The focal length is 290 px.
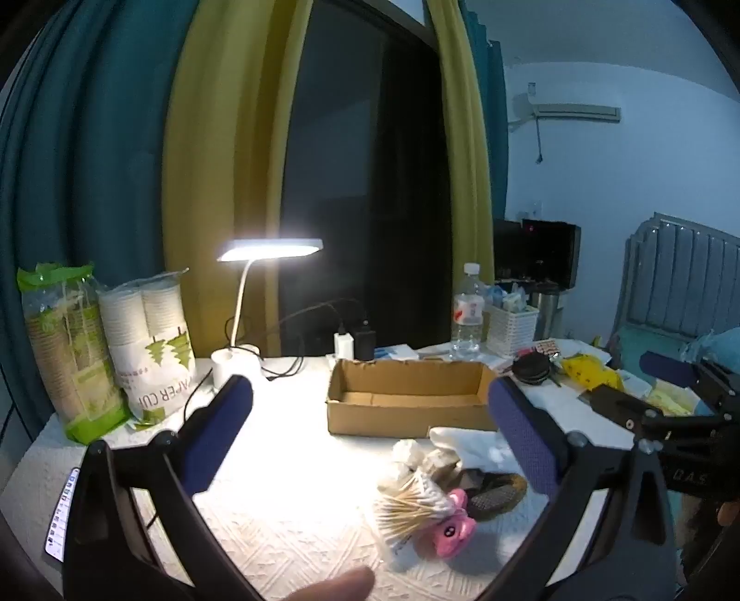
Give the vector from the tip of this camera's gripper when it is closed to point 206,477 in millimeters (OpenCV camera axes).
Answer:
(-50, 21, -65)

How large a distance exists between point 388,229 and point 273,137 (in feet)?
2.127

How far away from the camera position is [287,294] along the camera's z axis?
2.994 ft

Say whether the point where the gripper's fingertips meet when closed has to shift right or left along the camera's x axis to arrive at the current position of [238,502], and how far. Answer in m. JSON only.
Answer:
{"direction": "left", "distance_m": 0.146}

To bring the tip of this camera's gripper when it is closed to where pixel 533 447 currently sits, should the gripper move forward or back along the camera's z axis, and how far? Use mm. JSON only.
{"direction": "back", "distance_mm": 60}

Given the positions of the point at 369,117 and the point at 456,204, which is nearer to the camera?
the point at 369,117

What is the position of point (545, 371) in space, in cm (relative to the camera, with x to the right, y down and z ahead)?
(36.0, 14.8, 47.9)

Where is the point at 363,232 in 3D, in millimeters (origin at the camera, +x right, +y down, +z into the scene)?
(-15, -249, 1050)

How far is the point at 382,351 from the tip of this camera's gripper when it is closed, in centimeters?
49.1

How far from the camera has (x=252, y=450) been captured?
0.326m

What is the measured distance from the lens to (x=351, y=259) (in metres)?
1.041

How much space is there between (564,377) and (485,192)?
0.901 m

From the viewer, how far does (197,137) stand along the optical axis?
1.438 ft

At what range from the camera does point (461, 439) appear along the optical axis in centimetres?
26.4

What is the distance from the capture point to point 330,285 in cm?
101.0

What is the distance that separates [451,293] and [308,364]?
0.803 metres

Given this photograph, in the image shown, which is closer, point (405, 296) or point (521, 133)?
point (405, 296)

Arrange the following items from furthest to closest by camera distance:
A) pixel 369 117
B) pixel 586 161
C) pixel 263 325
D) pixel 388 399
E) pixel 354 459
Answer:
1. pixel 586 161
2. pixel 369 117
3. pixel 263 325
4. pixel 388 399
5. pixel 354 459

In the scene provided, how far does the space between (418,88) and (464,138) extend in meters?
0.376

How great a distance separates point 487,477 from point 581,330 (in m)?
2.187

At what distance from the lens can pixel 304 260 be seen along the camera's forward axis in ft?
3.033

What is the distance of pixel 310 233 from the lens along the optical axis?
91.5 centimetres

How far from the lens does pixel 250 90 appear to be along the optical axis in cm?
53.0

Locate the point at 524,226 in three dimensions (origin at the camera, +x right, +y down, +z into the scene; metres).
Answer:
(1.165, -0.535, 1.823)

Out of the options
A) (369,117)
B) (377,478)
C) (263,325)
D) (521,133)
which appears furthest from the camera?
(521,133)

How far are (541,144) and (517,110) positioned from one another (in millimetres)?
366

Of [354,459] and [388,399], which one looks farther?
[388,399]
